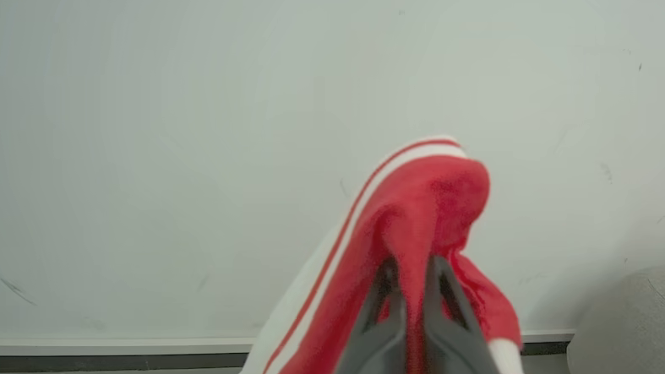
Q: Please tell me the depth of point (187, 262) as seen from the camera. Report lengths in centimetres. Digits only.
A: 66.4
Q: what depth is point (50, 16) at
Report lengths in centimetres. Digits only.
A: 51.6
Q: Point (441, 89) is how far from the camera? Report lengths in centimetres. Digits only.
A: 56.0
